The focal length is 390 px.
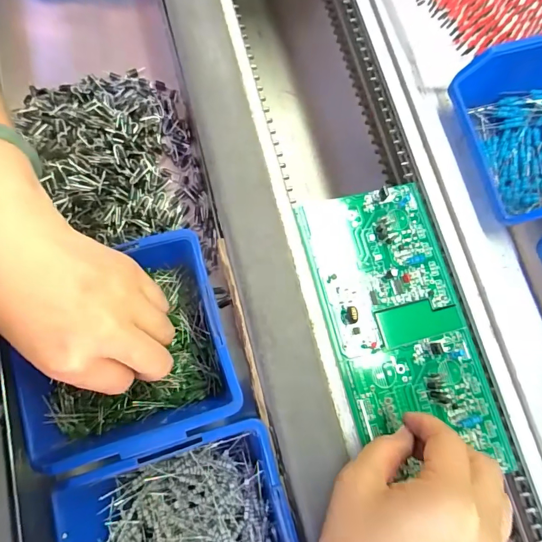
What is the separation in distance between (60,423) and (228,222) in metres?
0.17

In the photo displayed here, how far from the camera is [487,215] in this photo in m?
0.28

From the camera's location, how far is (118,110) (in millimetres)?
320

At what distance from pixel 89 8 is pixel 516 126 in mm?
443

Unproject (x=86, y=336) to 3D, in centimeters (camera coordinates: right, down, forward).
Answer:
(-8.9, 3.2, 18.8)

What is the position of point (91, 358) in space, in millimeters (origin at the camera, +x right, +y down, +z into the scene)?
(-88, 43, 191)

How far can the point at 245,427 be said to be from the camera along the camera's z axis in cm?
23.0

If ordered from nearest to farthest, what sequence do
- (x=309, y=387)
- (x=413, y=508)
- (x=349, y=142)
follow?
(x=413, y=508) → (x=309, y=387) → (x=349, y=142)

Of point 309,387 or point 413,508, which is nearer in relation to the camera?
point 413,508

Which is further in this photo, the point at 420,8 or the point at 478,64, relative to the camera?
the point at 420,8

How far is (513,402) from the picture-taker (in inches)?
9.97

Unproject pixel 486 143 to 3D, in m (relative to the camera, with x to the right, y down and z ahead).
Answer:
(0.168, -0.100, 0.304)

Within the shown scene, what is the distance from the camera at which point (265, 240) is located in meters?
0.26

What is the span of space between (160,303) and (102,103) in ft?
0.63

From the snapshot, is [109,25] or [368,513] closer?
[368,513]

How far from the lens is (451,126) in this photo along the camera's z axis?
0.961 feet

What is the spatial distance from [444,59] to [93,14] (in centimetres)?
37.3

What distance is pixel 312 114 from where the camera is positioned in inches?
16.46

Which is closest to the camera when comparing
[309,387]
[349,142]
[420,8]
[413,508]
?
[413,508]

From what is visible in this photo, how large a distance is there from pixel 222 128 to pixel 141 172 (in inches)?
3.26

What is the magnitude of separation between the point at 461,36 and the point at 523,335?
23.1 cm

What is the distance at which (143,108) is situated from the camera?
326 mm

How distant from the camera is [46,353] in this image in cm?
18.4
